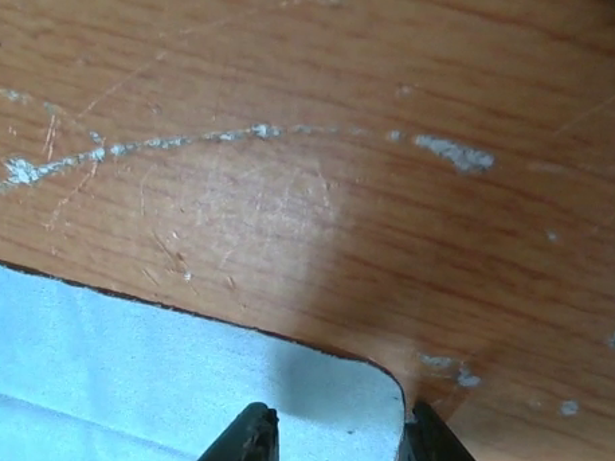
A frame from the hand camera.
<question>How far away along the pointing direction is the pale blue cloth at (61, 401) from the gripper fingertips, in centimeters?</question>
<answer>2.0 centimetres</answer>
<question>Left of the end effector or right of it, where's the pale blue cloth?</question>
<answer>Left</answer>
